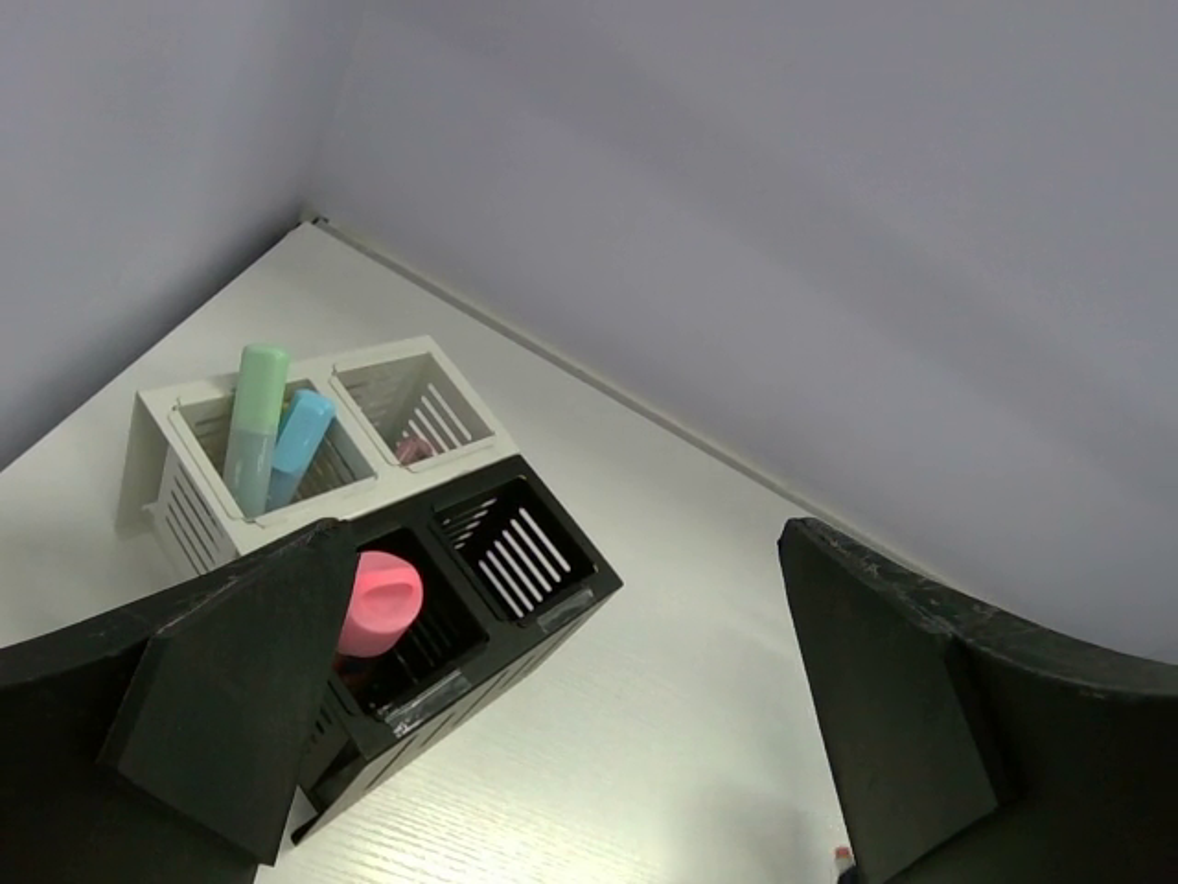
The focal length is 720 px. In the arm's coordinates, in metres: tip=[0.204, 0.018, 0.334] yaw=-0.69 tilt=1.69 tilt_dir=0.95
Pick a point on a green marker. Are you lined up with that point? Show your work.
Green marker: pixel (264, 363)
Spot straight below the gripper: below the image
Offset right in the image ≈ -0.094 m
Offset up in the image ≈ 0.201 m
Image right, in the arm's axes = (cos(yaw), sin(yaw)) = (cos(-0.69), sin(-0.69)) = (0.771, -0.637)
Image up, in the arm's axes = (-sin(yaw), cos(yaw)) = (0.637, 0.771)
Move = offset right · image right + offset up · image up = -0.094 · (0.771, -0.637) + 0.201 · (0.637, 0.771) = (0.056, 0.215) m
New position = tip + move = (0.204, 0.018) + (0.056, 0.215) = (0.260, 0.233) m
Distance to move = √(0.056² + 0.215²) = 0.222 m
Lined up (within 0.02 m)? 0.222 ≥ 0.02, so no
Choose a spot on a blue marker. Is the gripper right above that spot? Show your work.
Blue marker: pixel (304, 424)
Spot straight below the gripper: below the image
Offset right in the image ≈ -0.065 m
Offset up in the image ≈ 0.194 m
Image right, in the arm's axes = (cos(yaw), sin(yaw)) = (cos(-0.69), sin(-0.69)) = (0.771, -0.637)
Image up, in the arm's axes = (-sin(yaw), cos(yaw)) = (0.637, 0.771)
Move = offset right · image right + offset up · image up = -0.065 · (0.771, -0.637) + 0.194 · (0.637, 0.771) = (0.073, 0.191) m
New position = tip + move = (0.204, 0.018) + (0.073, 0.191) = (0.277, 0.209) m
Distance to move = √(0.073² + 0.191²) = 0.204 m
Lined up (within 0.02 m)? 0.204 ≥ 0.02, so no
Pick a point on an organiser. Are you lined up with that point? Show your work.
Organiser: pixel (415, 428)
Spot straight below the gripper: below the image
Offset right in the image ≈ 0.001 m
Offset up in the image ≈ 0.282 m
Image right, in the arm's axes = (cos(yaw), sin(yaw)) = (cos(-0.69), sin(-0.69)) = (0.771, -0.637)
Image up, in the arm's axes = (-sin(yaw), cos(yaw)) = (0.637, 0.771)
Move = offset right · image right + offset up · image up = 0.001 · (0.771, -0.637) + 0.282 · (0.637, 0.771) = (0.180, 0.217) m
New position = tip + move = (0.204, 0.018) + (0.180, 0.217) = (0.384, 0.235) m
Distance to move = √(0.180² + 0.217²) = 0.282 m
Lined up (within 0.02 m)? 0.282 ≥ 0.02, so no
